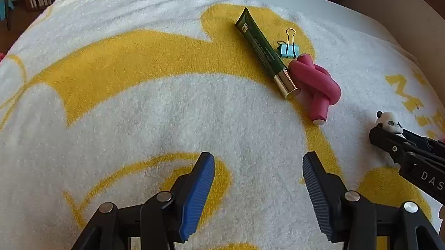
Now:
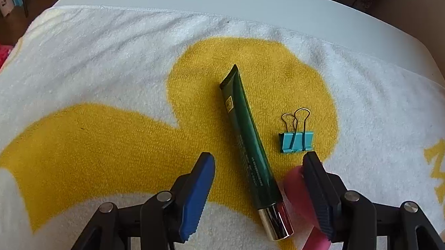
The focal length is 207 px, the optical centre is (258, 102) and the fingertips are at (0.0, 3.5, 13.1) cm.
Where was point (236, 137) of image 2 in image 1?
[251, 42]
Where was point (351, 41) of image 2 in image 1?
[317, 13]
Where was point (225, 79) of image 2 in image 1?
[238, 20]
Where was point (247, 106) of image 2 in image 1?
[256, 25]
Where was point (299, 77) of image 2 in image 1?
[284, 25]
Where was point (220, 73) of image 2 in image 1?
[233, 19]
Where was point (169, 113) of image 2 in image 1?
[205, 35]
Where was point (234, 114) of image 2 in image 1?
[249, 32]
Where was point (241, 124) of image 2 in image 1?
[254, 35]
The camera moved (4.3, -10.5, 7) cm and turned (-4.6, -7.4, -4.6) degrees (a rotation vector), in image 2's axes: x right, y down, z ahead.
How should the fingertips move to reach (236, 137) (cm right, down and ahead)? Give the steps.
Match in image 1: (251, 42)
Lens distortion: small
With the camera's turn undone = (251, 42) rotated by (4.6, 7.4, 4.6) degrees = (284, 24)
Parallax in y = 24 - 137 = -113 px
Pixels from centre = 24 - 102 = -78 px
Depth = (focal length * move down - pixels from centre * move ahead) / parallax = (207 * (-10.5) - (-78) * 7) / (-113) = (-2173.5 - (-546)) / (-113) = -1627.5 / (-113) = 14.4 cm
Right of the camera = (x - centre x) * depth / focal length = (236 - 258) * 14.4 / 207 = -1.5 cm
Down from the camera = (y - centre y) * depth / focal length = (137 - 102) * 14.4 / 207 = 2.4 cm
Offset = (right, down, depth) - fingertips = (-1.5, 2.4, 14.4) - (0.0, 3.5, 13.1) = (-1.5, -1.1, 1.3) cm
Is that point where the fingertips would close? maybe
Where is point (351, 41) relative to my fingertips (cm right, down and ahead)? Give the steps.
Match in image 1: (317, 13)
Lens distortion: too large to triangulate
Depth by eye ≈ 26.4 cm
Right of the camera ≈ 13.1 cm
Down from the camera ≈ -8.7 cm
Offset = (right, down, depth) - fingertips = (13.1, -8.7, 26.4) - (0.0, 3.5, 13.1) = (13.1, -12.2, 13.3) cm
Is that point where the fingertips would close? no
